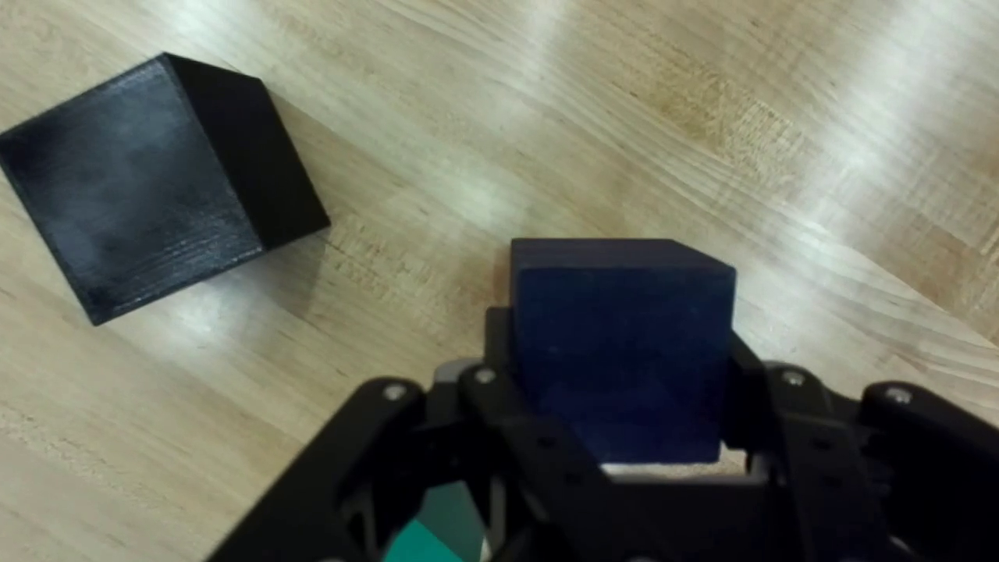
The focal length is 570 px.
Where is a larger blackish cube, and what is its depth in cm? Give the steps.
Position in the image: (132, 186)
Edges: (42, 238), (282, 122)
Span in pixels = sqrt((282 - 42)^2 + (238 - 122)^2) = 267 px
Actual span ≈ 9.5 cm
Depth = focal length * actual span / span in pixels = 570 * 9.5 / 267 = 20.3 cm
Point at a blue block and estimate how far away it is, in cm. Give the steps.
Position in the image: (625, 360)
Edges: (510, 350), (731, 353)
Span in pixels = sqrt((731 - 510)^2 + (353 - 350)^2) = 221 px
Actual span ≈ 5.4 cm
Depth = focal length * actual span / span in pixels = 570 * 5.4 / 221 = 13.9 cm
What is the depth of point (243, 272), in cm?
26.4
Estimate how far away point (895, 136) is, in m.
0.23
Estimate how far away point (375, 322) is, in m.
0.27
